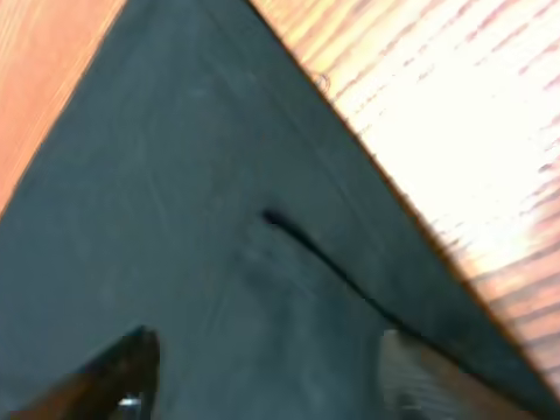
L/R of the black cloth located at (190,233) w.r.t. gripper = Left
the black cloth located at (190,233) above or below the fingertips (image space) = Above
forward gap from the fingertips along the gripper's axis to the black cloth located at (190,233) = 11.6 cm
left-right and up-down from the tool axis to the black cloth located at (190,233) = Left by 4.4 cm, then down by 3.0 cm
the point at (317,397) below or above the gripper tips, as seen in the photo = Below
